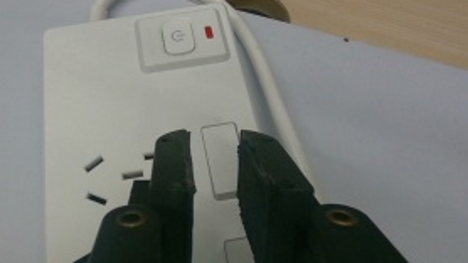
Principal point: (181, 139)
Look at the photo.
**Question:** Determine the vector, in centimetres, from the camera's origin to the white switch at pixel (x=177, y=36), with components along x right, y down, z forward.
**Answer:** (-0.2, -4.5, 15.9)

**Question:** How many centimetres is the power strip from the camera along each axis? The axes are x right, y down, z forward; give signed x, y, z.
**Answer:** (-1.6, -2.5, 15.4)

